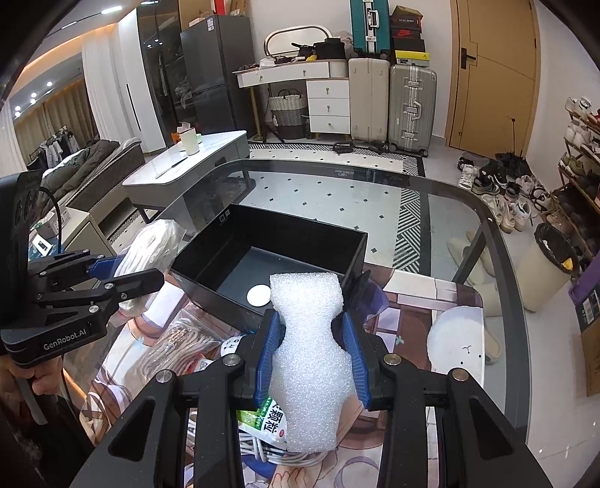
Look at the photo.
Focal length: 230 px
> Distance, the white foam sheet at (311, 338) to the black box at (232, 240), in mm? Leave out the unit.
230
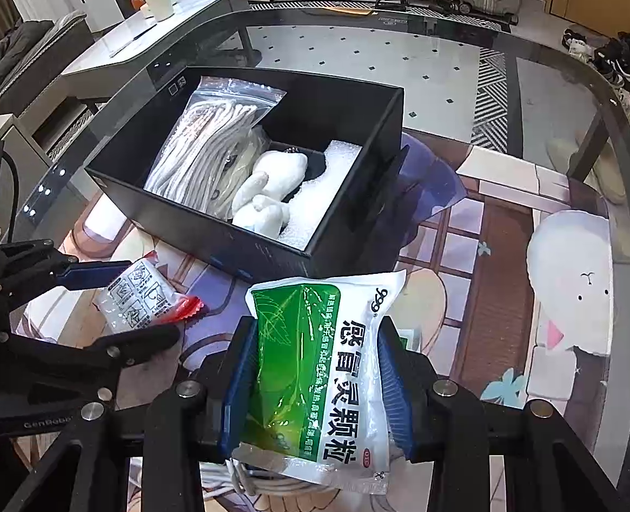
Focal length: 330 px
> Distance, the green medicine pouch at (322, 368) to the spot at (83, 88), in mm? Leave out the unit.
1338
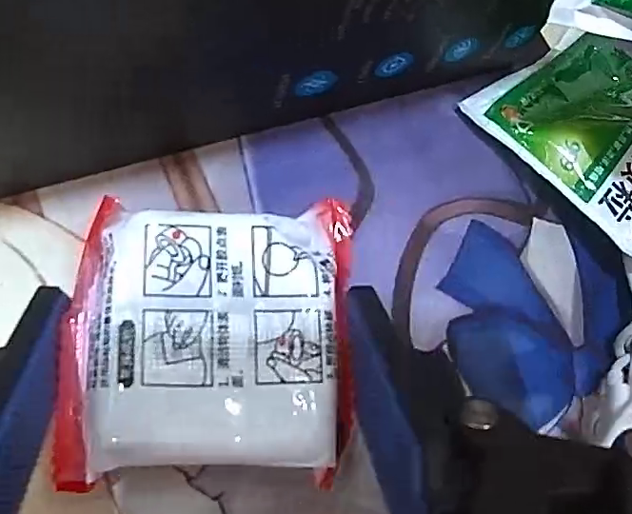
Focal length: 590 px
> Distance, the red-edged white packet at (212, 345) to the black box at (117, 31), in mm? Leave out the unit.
58
